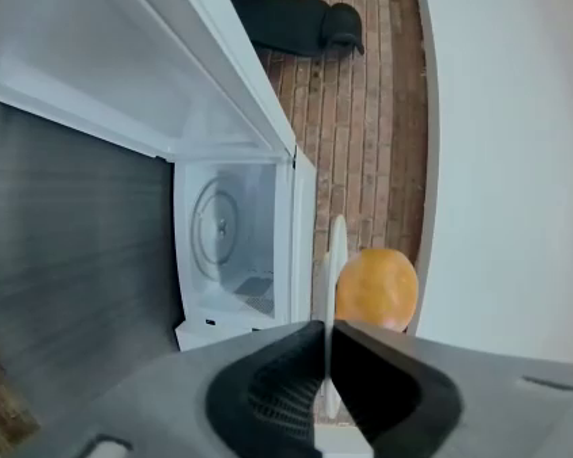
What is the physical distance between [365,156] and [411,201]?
0.263 m

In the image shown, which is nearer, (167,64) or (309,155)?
(167,64)

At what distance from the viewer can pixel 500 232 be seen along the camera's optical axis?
0.519 metres

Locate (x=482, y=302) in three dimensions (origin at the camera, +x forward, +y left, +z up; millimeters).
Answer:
(571, -783, -317)

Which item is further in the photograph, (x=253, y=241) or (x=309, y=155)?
(x=309, y=155)

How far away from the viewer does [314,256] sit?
0.845 metres

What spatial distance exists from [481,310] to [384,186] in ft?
2.248

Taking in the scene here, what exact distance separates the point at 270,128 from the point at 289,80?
2.513ft

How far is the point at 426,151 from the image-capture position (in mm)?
671

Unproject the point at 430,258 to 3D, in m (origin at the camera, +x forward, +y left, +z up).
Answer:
(0.609, -0.505, -0.108)

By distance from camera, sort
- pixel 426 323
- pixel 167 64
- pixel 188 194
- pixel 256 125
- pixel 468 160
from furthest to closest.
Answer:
pixel 426 323 → pixel 468 160 → pixel 188 194 → pixel 256 125 → pixel 167 64

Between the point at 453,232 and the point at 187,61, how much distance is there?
81.2 centimetres

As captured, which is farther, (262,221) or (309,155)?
(309,155)

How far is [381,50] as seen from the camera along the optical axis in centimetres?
65.0

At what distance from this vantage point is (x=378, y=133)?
71.3 cm

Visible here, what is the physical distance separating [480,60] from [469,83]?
152mm

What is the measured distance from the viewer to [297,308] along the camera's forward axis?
15.19 inches

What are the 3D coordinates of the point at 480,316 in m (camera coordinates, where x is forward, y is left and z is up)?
(0.579, -0.788, -0.383)

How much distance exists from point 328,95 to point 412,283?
85.6 centimetres

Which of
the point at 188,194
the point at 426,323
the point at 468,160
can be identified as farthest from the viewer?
the point at 426,323

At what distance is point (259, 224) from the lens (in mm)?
616

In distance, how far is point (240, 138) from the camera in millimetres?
258

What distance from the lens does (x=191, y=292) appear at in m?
0.407
